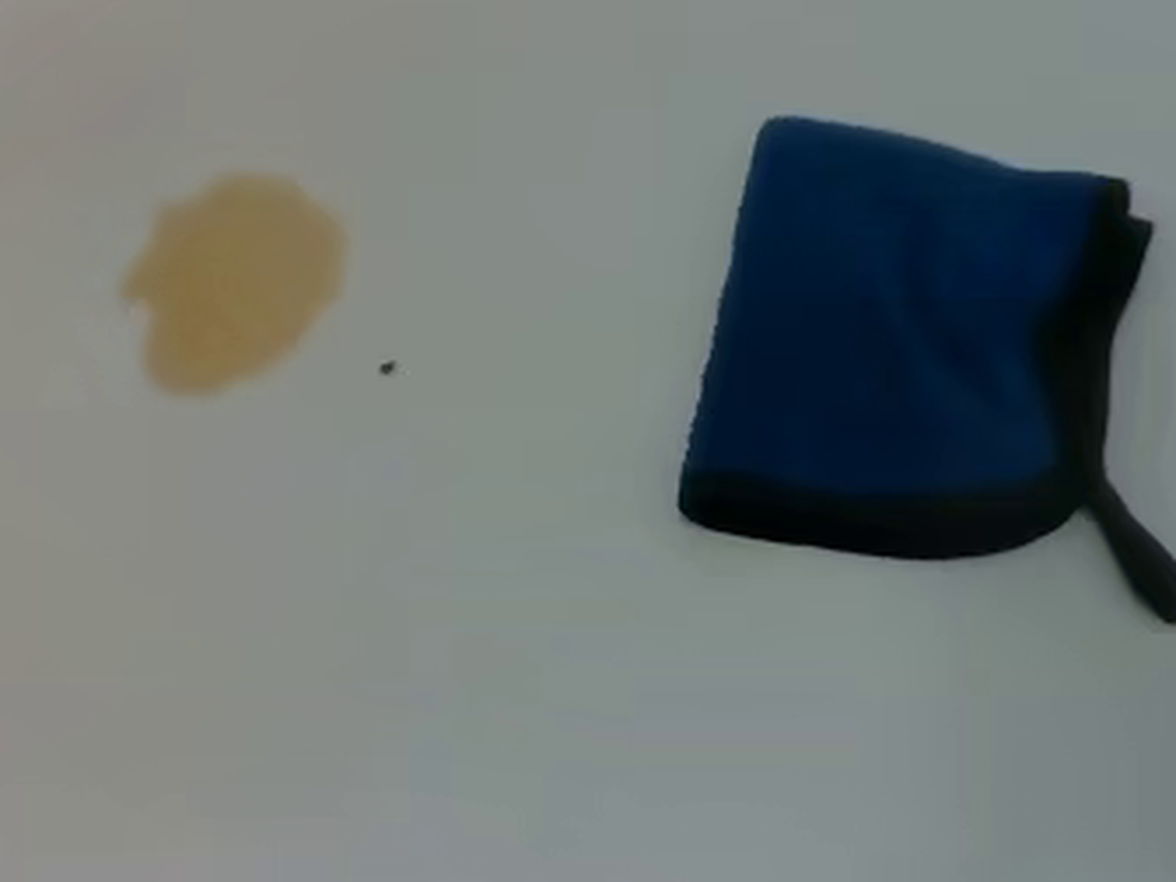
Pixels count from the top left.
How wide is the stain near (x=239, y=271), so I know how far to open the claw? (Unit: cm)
Something like 5 cm.
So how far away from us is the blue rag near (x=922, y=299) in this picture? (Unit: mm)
560 mm or so.
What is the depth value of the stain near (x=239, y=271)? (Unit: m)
About 0.58 m.
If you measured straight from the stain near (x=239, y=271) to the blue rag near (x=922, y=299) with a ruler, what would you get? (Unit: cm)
That's roughly 18 cm.
